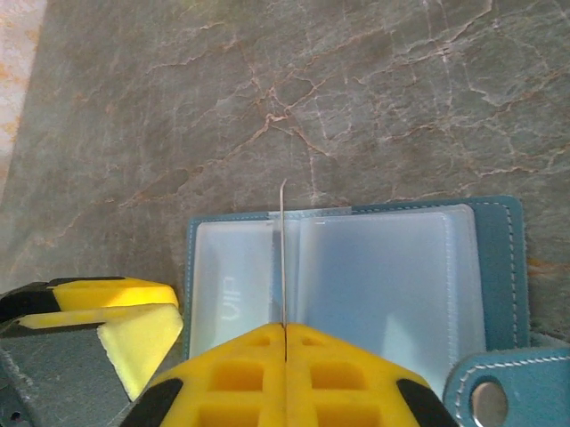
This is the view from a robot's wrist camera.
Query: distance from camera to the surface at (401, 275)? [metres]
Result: 0.121
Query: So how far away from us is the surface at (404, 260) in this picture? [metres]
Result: 0.121
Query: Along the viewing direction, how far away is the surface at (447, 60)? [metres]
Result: 0.131
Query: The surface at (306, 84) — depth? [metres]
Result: 0.171
